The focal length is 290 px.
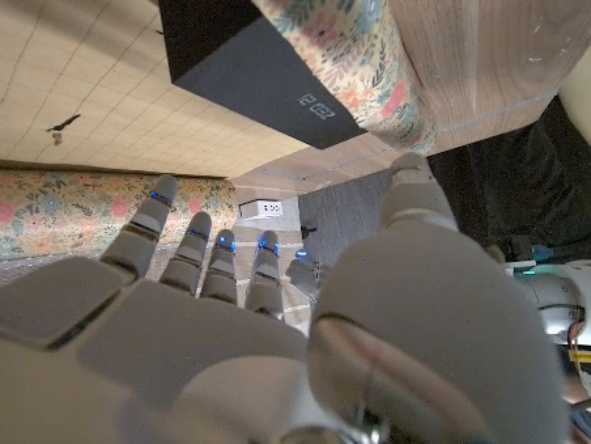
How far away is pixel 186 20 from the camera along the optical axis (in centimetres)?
14.5

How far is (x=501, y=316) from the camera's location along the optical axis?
0.173 ft

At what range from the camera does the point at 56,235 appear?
1.121ft

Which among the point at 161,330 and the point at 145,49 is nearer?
the point at 161,330

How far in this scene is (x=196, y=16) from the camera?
0.14 metres

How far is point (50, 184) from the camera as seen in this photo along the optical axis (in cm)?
33.6

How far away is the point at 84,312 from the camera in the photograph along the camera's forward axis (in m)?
0.06

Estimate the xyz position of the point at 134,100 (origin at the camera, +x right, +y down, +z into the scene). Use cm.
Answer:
(-15.1, -10.4, 25.5)

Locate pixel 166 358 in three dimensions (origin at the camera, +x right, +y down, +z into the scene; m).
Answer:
(-0.027, 0.027, 0.057)

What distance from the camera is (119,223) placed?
402mm

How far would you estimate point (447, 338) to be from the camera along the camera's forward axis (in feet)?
0.16

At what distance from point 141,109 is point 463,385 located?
1.026ft

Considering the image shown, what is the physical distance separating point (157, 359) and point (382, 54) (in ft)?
0.52

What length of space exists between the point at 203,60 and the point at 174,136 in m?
0.23

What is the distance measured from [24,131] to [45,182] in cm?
10.1

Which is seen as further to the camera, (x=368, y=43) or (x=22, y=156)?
(x=22, y=156)

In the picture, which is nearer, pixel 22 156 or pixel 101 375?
pixel 101 375

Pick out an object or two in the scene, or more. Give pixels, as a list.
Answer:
- white tag (267,208)
